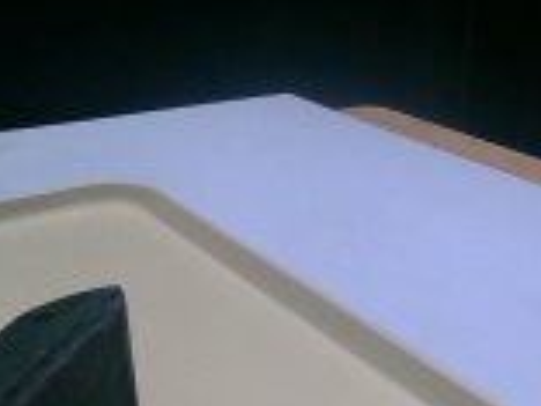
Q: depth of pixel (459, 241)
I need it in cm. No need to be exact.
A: 40 centimetres or so.
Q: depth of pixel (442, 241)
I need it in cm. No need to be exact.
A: 40 centimetres or so.
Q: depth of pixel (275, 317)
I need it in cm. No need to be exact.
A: 32 centimetres or so.
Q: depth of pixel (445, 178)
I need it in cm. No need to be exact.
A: 49 centimetres or so.
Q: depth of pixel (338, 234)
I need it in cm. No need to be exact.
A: 41 centimetres or so.
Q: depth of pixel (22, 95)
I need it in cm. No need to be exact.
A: 89 centimetres or so.
